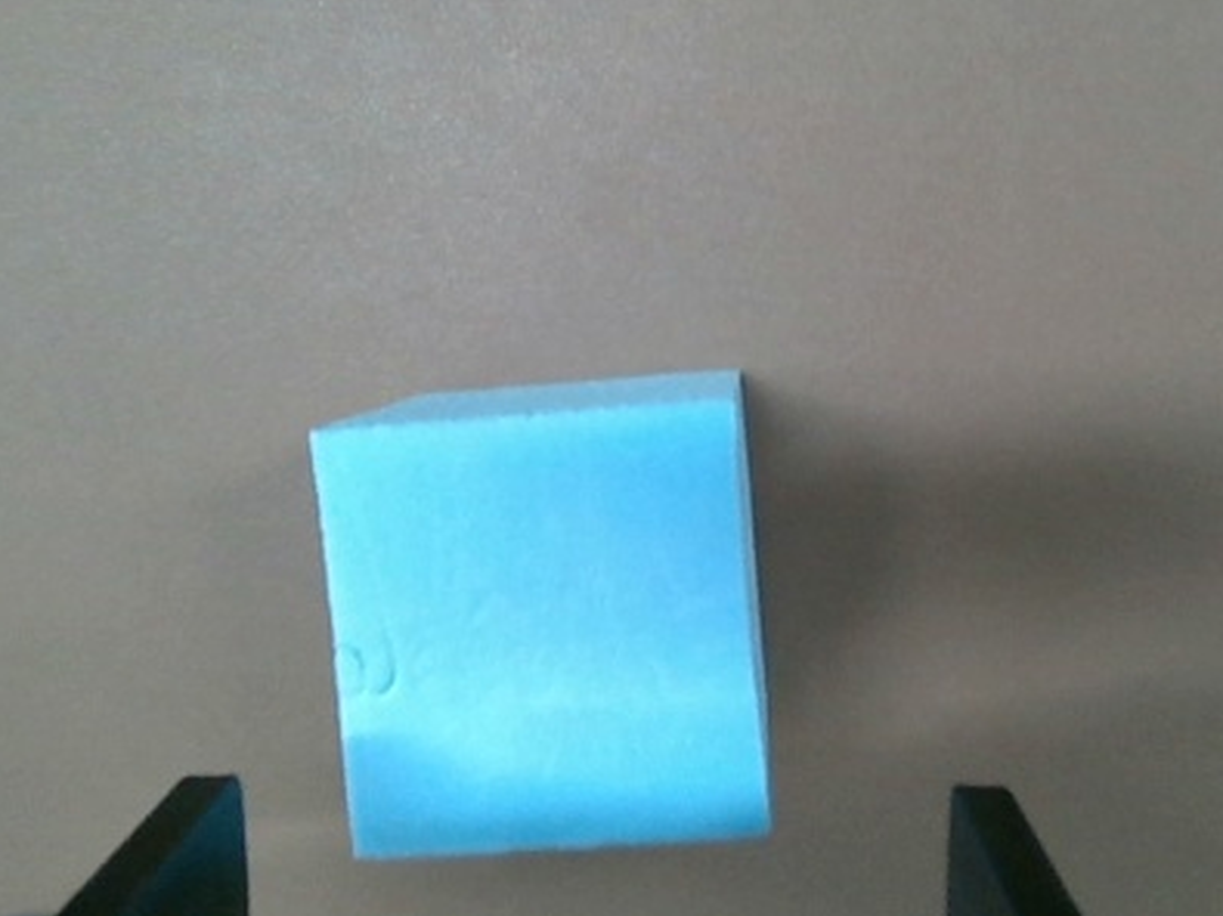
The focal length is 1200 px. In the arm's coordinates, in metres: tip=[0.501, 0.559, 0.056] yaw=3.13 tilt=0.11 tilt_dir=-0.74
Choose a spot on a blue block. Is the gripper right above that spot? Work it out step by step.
Blue block: at (546, 614)
Where the gripper would land: (606, 808)
Offset right in the picture ≈ -0.007 m
Offset up in the picture ≈ 0.027 m
Picture right, in the arm's axes = (cos(yaw), sin(yaw)) = (cos(3.13), sin(3.13)) = (-1.000, 0.012)
Picture up, in the arm's axes = (-sin(yaw), cos(yaw)) = (-0.012, -1.000)
Move = offset right * picture right + offset up * picture up = -0.007 * (-1.000, 0.012) + 0.027 * (-0.012, -1.000) = (0.007, -0.027) m
New position = tip + move = (0.501, 0.559) + (0.007, -0.027) = (0.508, 0.532) m
Distance to move = sqrt(0.007^2 + (-0.027)^2) = 0.028 m
Lined up (within 0.02 m)? 0.028 >= 0.02, so no
